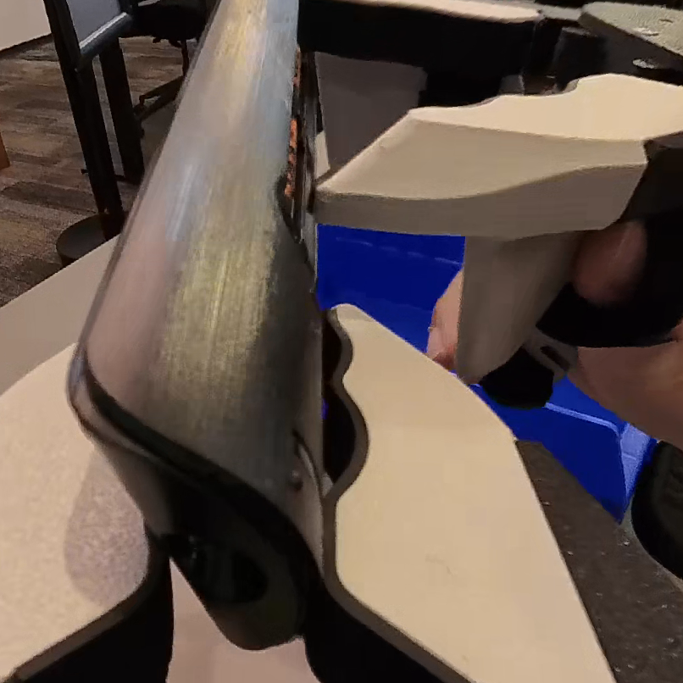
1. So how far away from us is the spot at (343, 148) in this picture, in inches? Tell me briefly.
The camera sees the spot at (343, 148) at a depth of 8.9 in.
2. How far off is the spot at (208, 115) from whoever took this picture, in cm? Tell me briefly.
From the lens, the spot at (208, 115) is about 10.1 cm away.
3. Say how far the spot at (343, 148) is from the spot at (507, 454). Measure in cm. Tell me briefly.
From the spot at (343, 148) to the spot at (507, 454) it is 15.3 cm.
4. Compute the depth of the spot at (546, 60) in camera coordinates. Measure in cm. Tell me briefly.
The z-distance from the camera to the spot at (546, 60) is 20.8 cm.
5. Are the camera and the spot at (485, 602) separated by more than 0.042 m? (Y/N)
Y
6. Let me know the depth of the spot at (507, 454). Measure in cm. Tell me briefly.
The distance between the lens and the spot at (507, 454) is 9.6 cm.
